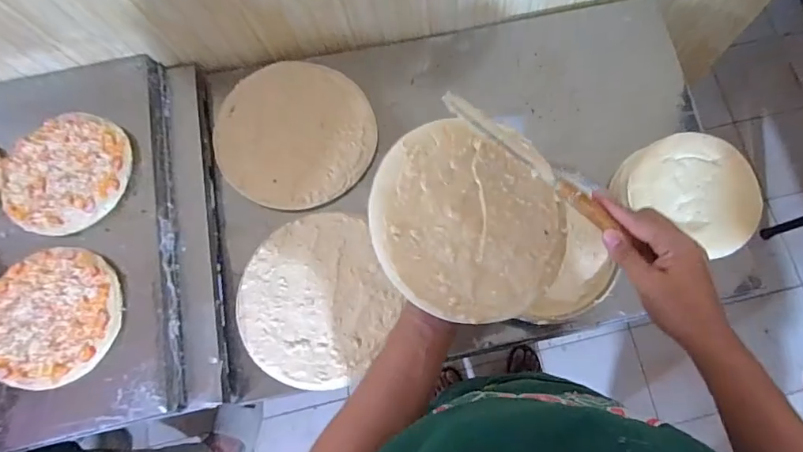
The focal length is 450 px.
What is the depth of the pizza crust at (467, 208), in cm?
42.9
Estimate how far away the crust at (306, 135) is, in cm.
81.1
